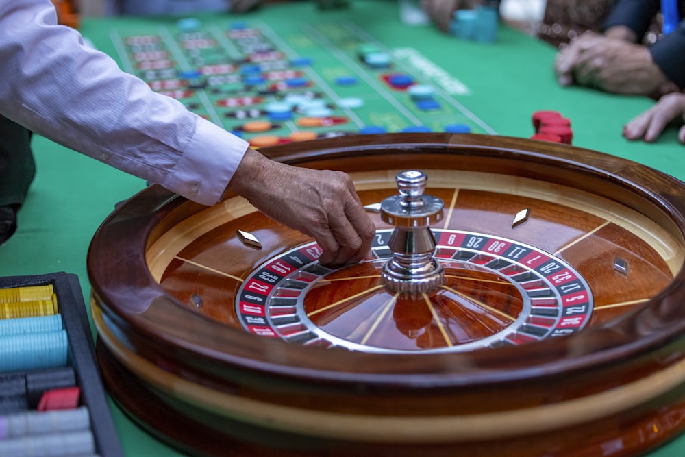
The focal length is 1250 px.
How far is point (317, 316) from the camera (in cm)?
168.0
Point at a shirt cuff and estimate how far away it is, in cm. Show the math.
Location: (207, 164)
Edges: (184, 196), (228, 132)
Apparent size = √((228 - 184)² + (196 - 132)²) = 78 px
Real size ≈ 10.9 cm
Depth = focal length × real size / apparent size = 1250 × 10.9 / 78 = 174.7 cm
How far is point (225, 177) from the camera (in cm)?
175.9
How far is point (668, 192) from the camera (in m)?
1.77
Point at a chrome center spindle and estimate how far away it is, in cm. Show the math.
Location: (412, 237)
Edges: (411, 171), (412, 293)
Apparent size = √((412 - 411)² + (293 - 171)²) = 122 px
Real size ≈ 16.9 cm
Depth = focal length × real size / apparent size = 1250 × 16.9 / 122 = 173.2 cm
